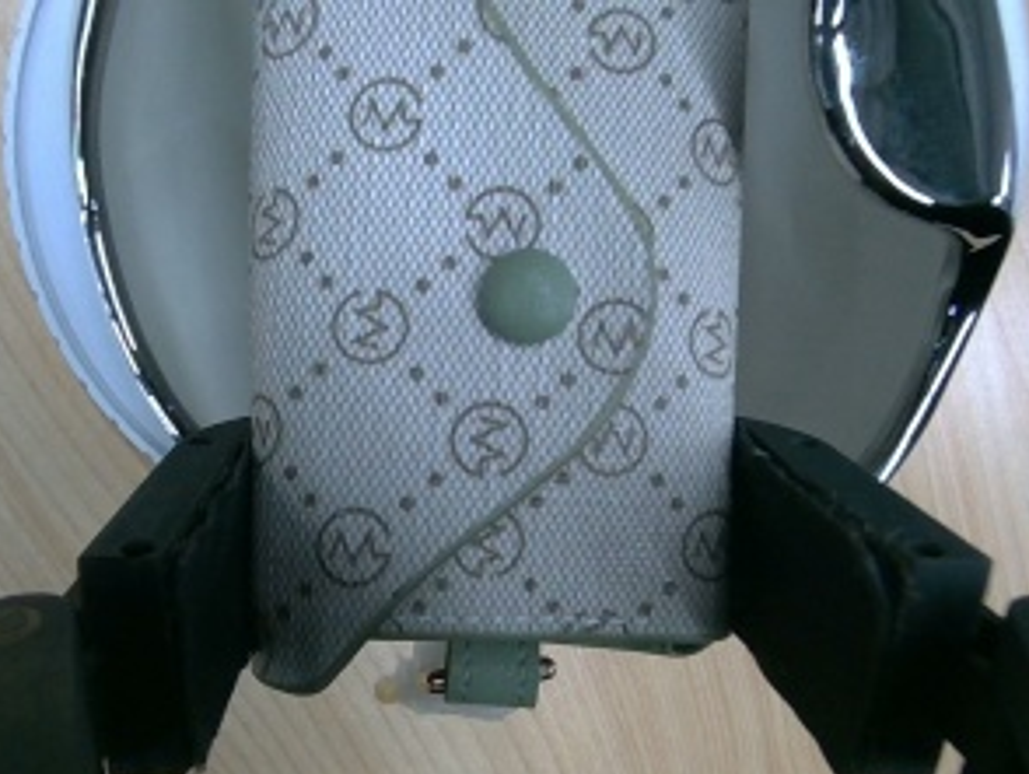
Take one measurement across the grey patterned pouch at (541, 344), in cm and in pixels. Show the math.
Actual size ≈ 5.4 cm
Endpoints: (253, 344), (733, 344)
Apparent size = 733 - 253 = 480 px
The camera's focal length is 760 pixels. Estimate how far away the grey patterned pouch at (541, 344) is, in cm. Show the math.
Distance = focal length · actual size / apparent size = 760 · 5.4 / 480 = 8.6 cm
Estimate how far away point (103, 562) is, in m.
0.07
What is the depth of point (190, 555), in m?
0.07
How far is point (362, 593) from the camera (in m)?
0.09
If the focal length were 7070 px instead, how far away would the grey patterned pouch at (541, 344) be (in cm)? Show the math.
Distance = focal length · actual size / apparent size = 7070 · 5.4 / 480 = 79.5 cm
